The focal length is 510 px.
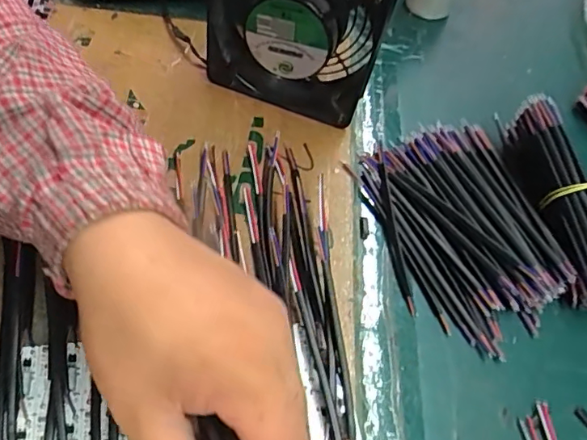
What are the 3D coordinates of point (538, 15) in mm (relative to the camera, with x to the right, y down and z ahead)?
(222, -187, 527)

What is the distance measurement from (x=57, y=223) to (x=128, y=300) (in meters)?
0.053

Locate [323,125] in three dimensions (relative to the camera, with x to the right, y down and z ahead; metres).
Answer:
(0.020, -0.071, 0.405)

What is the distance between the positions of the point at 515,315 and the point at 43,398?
0.292 m

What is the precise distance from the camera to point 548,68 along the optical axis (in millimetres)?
486

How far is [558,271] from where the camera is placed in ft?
1.141

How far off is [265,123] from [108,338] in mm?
251

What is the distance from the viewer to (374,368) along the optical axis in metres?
0.311

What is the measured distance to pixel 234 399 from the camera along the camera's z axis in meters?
0.175

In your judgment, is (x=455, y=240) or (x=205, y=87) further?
(x=205, y=87)

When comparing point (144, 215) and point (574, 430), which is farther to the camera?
point (574, 430)

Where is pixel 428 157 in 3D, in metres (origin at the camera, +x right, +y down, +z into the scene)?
(0.095, -0.044, 0.390)

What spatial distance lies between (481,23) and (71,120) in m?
0.417

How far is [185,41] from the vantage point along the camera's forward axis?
0.431 metres

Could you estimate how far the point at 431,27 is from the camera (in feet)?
1.633

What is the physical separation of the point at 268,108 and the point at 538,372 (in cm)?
26.2

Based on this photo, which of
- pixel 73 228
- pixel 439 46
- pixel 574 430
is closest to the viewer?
pixel 73 228

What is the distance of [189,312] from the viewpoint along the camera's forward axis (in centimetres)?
18.1

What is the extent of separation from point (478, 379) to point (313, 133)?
205 millimetres

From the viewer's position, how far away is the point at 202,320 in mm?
179

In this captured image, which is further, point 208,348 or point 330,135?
point 330,135

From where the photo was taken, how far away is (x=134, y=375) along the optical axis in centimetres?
18.2

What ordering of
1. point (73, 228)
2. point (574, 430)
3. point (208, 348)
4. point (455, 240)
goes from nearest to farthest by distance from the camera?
point (208, 348) < point (73, 228) < point (574, 430) < point (455, 240)
